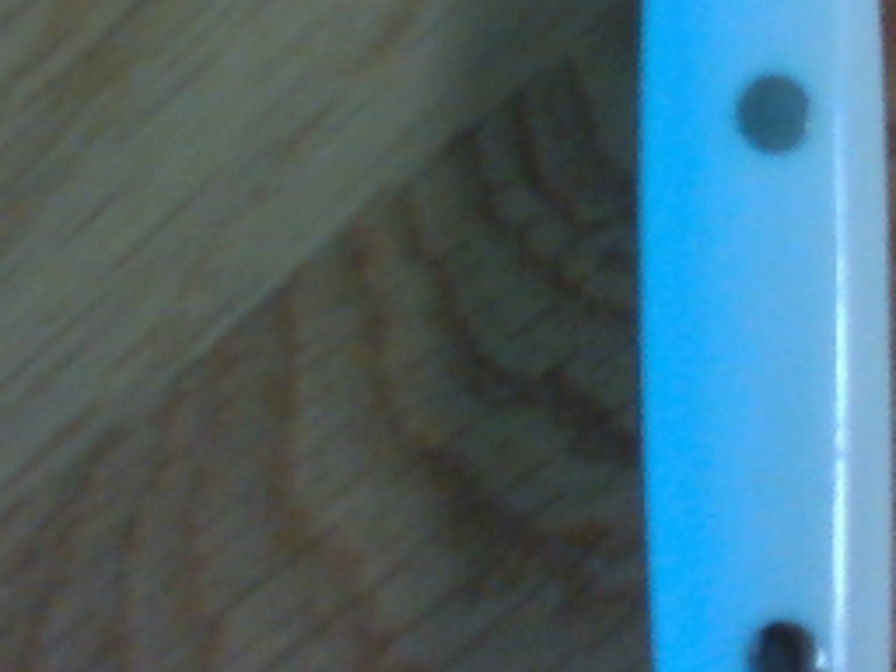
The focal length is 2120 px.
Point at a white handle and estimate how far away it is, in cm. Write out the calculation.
Position in the image: (764, 348)
Edge pixels: (638, 331), (890, 325)
Apparent span = √((890 − 638)² + (331 − 325)²) = 252 px
Actual span ≈ 1.5 cm
Depth = focal length × actual span ÷ apparent span = 2120 × 1.5 ÷ 252 = 12.6 cm
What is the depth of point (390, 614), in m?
0.15
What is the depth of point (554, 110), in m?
0.15
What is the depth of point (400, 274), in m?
0.15
